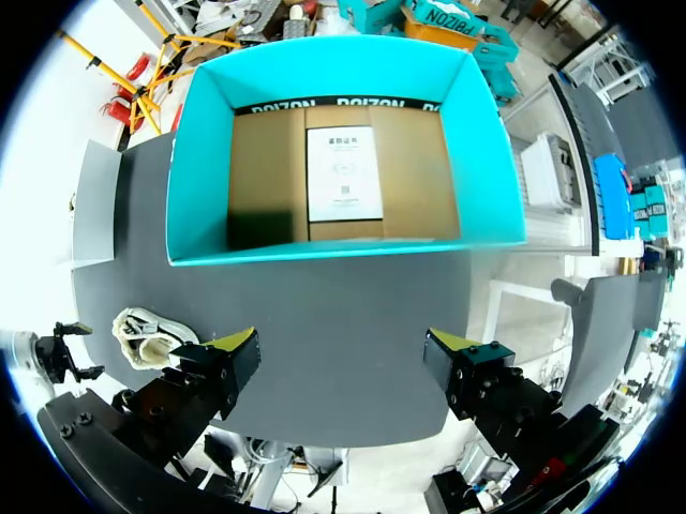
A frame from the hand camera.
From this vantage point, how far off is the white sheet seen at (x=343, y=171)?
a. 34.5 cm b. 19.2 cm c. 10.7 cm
a
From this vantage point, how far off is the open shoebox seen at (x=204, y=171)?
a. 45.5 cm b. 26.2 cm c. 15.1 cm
b
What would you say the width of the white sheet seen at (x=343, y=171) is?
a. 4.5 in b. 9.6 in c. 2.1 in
a
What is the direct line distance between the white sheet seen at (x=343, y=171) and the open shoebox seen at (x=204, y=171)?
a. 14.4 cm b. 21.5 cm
b
